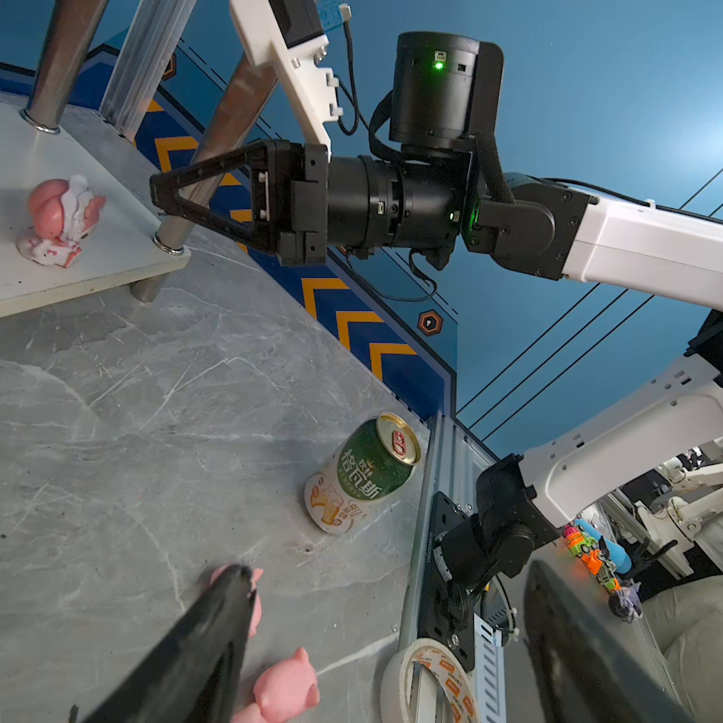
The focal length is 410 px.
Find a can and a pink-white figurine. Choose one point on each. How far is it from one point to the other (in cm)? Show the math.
Can: pixel (368, 468), depth ~ 35.4 cm
Pink-white figurine: pixel (67, 206), depth ~ 27.3 cm
Difference in the image plane ~ 27.2 cm
Depth difference = 35.4 - 27.3 = 8.1 cm
Distance = sqrt(difference in the image plane**2 + depth difference**2) = sqrt(27.2**2 + 8.1**2) = 28.4 cm
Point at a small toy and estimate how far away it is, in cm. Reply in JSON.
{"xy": [288, 694], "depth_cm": 26.1}
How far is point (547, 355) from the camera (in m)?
0.70
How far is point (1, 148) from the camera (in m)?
0.34
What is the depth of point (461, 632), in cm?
42.4
